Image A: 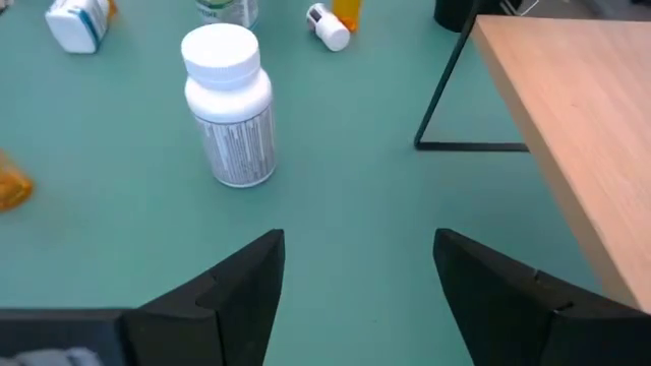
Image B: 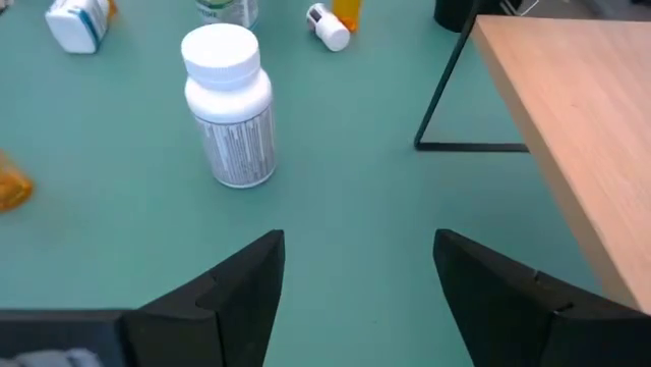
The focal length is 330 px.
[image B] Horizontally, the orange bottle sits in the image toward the left.
